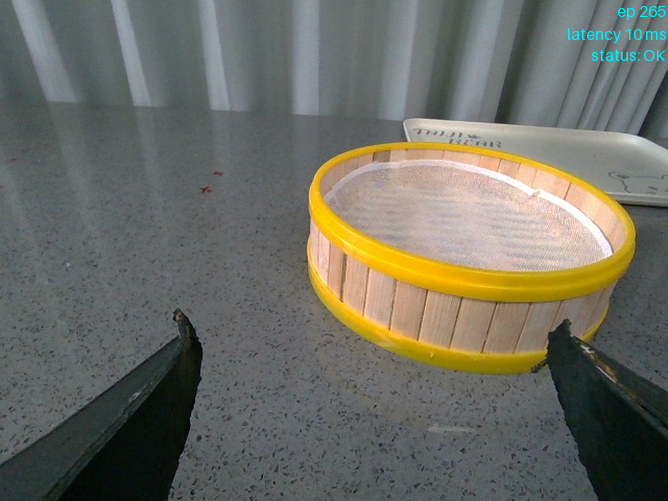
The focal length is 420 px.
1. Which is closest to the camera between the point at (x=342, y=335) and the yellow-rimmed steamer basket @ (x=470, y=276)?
yellow-rimmed steamer basket @ (x=470, y=276)
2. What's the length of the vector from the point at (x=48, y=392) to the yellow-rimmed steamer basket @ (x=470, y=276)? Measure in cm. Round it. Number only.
22
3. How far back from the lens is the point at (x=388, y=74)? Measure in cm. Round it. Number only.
69
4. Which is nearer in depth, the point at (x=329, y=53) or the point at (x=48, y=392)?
point at (x=48, y=392)
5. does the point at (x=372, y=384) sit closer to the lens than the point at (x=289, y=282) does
yes
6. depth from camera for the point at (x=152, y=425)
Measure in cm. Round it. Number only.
8
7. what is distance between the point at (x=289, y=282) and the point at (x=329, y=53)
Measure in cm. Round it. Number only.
50
